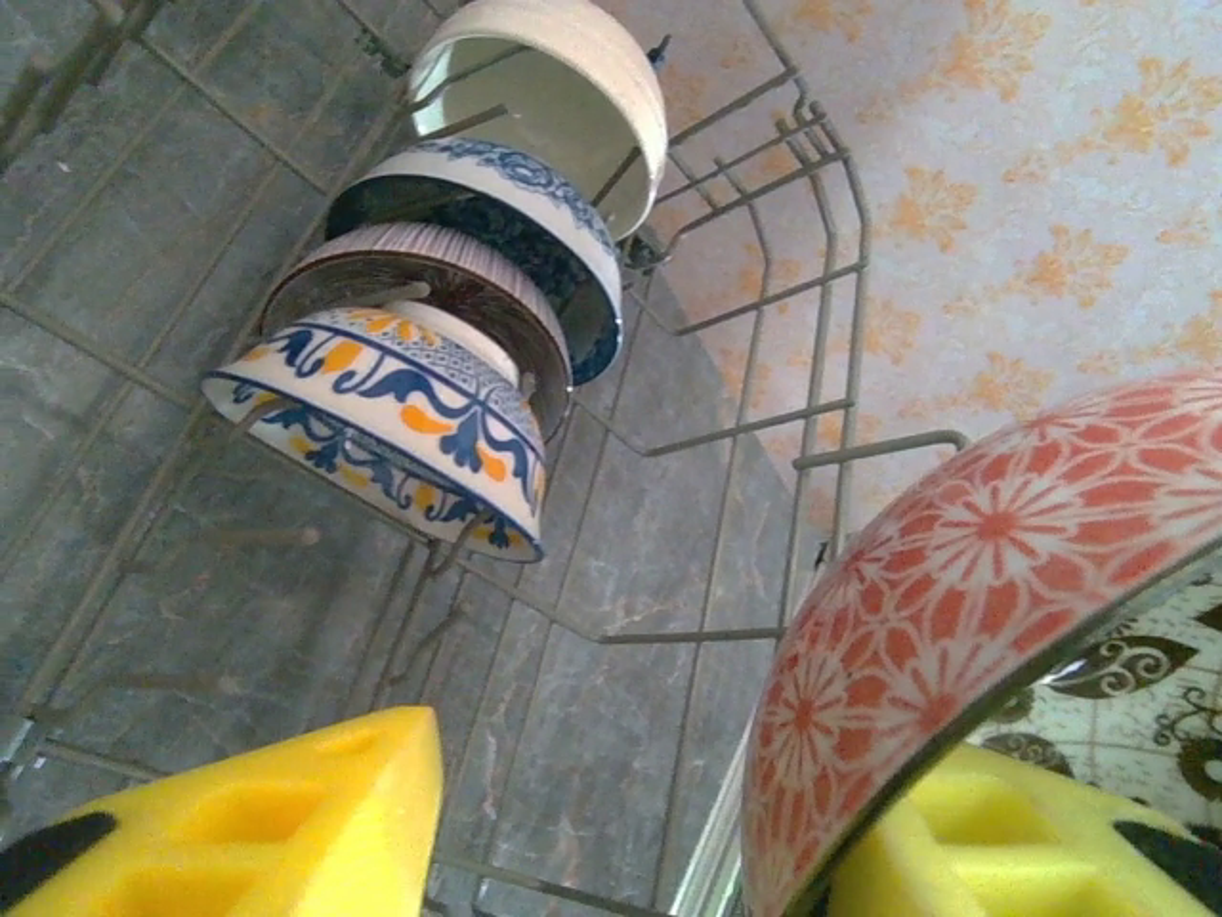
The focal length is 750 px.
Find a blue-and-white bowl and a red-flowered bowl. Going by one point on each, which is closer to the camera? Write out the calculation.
Blue-and-white bowl: at (405, 409), depth ~ 20.3 cm
Red-flowered bowl: at (1075, 516), depth ~ 6.0 cm
Compare the depths: 6.0 < 20.3
Closer to the camera: red-flowered bowl
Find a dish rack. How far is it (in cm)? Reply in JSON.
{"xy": [31, 730], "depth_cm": 22.0}
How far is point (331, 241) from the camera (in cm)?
25.0
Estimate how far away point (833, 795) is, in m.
0.064
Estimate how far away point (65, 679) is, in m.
0.241
